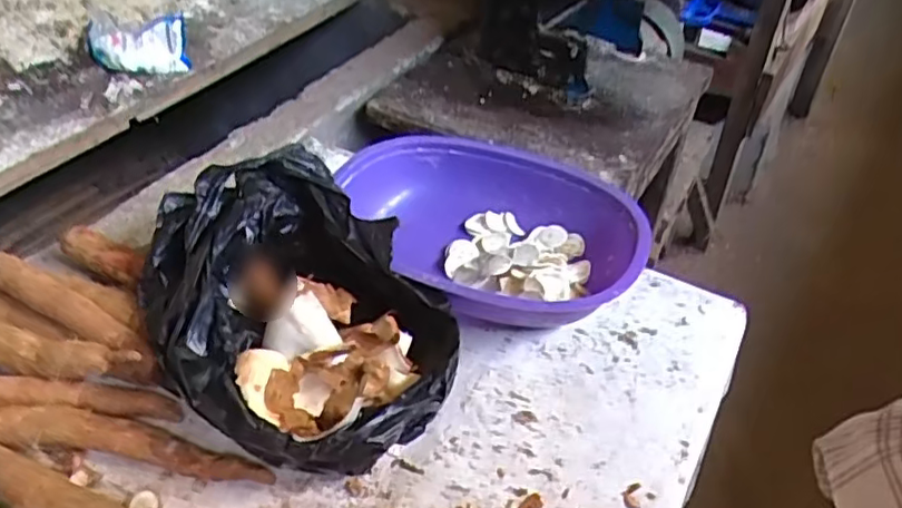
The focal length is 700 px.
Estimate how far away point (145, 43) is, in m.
0.869
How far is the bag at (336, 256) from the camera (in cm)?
56.4
